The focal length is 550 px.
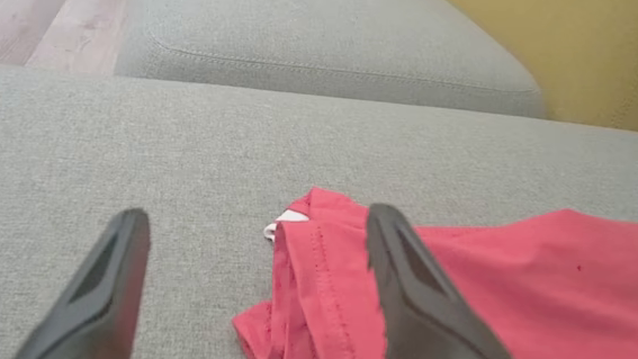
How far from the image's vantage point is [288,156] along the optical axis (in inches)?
14.63

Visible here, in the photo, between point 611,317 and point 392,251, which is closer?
point 392,251

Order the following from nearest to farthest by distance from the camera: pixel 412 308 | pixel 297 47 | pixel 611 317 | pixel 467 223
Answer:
pixel 412 308
pixel 611 317
pixel 467 223
pixel 297 47

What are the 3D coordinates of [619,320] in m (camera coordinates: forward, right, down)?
(0.237, 0.122, 0.057)

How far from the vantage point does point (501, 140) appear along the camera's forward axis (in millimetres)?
474

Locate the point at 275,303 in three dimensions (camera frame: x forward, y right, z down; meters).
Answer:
(0.230, -0.019, 0.052)

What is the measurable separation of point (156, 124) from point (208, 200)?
0.332ft

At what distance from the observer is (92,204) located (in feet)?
0.944

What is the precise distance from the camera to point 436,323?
0.262 ft

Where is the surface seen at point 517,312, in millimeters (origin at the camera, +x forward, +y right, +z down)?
(236, 81, 55)

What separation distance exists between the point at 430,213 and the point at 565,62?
1.860ft

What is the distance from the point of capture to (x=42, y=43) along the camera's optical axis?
1.339 m

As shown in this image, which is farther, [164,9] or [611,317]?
[164,9]

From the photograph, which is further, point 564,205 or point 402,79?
point 402,79

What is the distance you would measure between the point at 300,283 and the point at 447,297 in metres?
0.139

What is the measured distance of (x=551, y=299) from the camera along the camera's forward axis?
0.236 m

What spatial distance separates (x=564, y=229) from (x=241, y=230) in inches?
6.14

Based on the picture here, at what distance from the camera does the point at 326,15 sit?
2.406 feet

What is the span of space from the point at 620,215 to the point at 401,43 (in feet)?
1.326

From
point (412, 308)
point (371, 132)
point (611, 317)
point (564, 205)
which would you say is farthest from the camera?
point (371, 132)

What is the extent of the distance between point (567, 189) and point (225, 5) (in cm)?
47.7

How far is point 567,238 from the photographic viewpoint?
25.7cm

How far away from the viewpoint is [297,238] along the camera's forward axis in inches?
9.25
